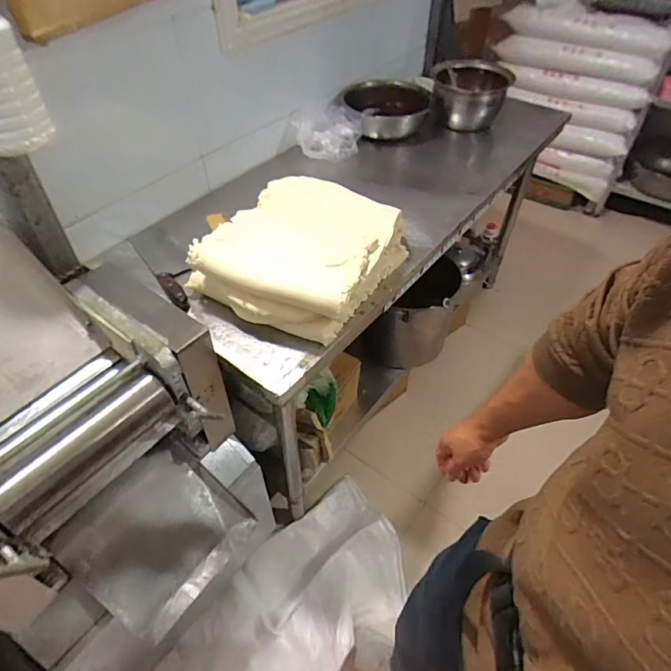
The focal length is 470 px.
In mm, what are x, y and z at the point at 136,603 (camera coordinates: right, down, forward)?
(-382, 514, 908)

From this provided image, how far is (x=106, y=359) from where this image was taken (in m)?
0.867

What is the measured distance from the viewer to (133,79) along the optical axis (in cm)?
99.1

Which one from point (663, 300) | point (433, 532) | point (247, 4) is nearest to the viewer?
point (663, 300)

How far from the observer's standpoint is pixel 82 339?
0.863 m

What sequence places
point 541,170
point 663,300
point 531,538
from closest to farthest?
1. point 663,300
2. point 531,538
3. point 541,170

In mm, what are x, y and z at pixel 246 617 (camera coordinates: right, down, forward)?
(-236, 746, 1254)

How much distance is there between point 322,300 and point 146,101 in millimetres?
672

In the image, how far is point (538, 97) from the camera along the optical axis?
2.031 metres

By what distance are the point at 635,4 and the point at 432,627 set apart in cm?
221.3

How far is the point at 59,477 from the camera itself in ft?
2.396

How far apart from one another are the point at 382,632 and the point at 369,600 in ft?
0.277

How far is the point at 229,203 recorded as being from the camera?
1.298 metres

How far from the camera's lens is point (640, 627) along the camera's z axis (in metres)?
0.257

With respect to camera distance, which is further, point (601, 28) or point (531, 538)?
point (601, 28)

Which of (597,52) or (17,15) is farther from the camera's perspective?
(597,52)

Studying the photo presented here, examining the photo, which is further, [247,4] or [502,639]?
[247,4]

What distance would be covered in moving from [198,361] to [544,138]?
135.7cm

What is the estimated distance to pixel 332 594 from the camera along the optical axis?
1.274m

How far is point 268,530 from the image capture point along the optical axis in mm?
1373

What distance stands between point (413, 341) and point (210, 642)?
1.005 meters

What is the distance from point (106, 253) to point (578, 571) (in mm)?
1065

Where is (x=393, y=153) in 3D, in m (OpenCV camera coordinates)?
(0.171, -0.535, 1.391)
